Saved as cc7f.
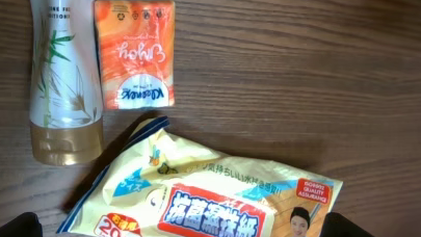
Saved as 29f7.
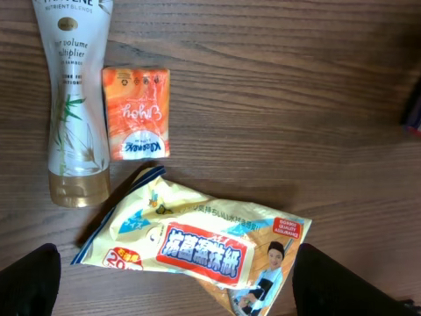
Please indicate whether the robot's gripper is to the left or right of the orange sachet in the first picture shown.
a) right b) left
a
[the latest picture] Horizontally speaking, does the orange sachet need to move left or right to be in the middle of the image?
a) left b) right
b
